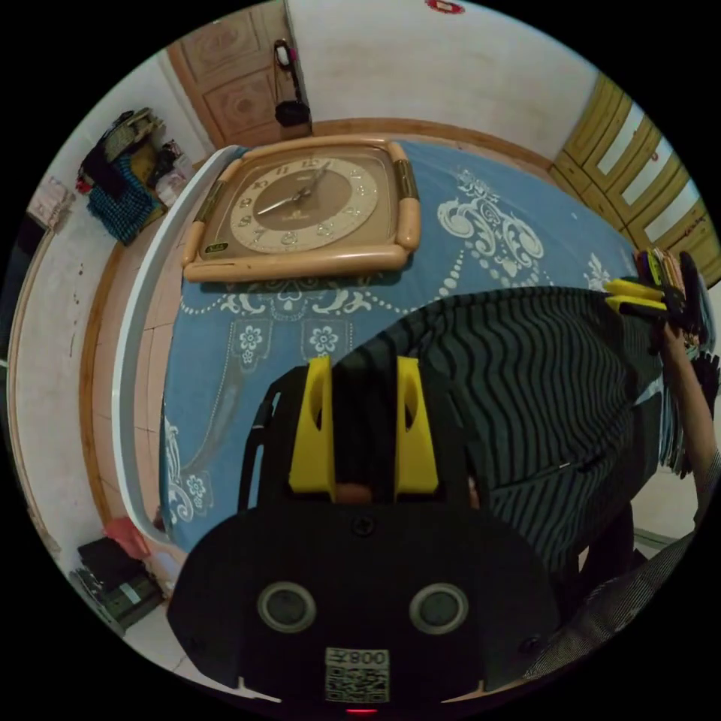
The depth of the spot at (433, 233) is 0.33m.
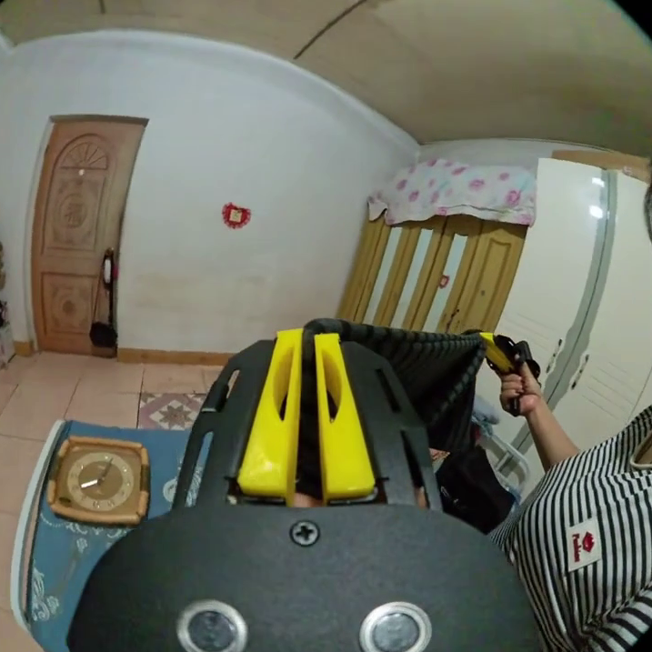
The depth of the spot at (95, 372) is 1.84m.
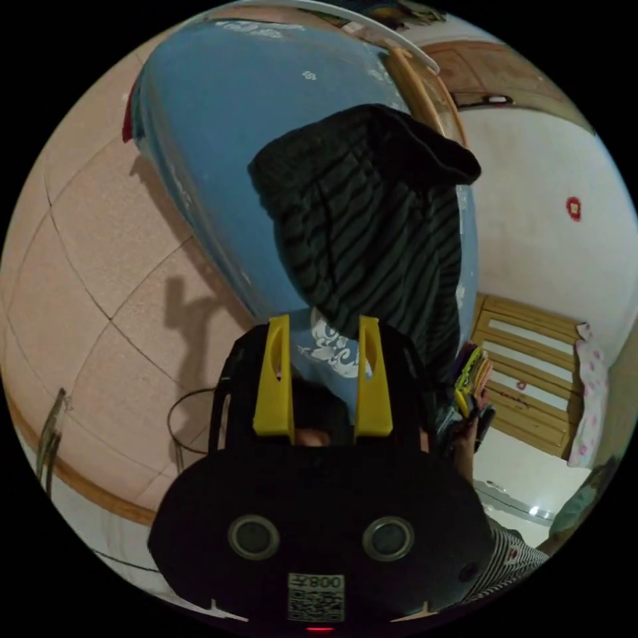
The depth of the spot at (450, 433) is 0.87m.
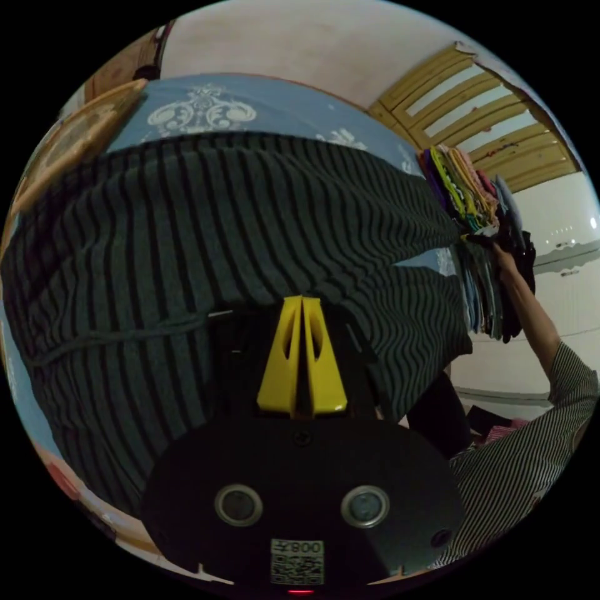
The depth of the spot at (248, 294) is 0.20m.
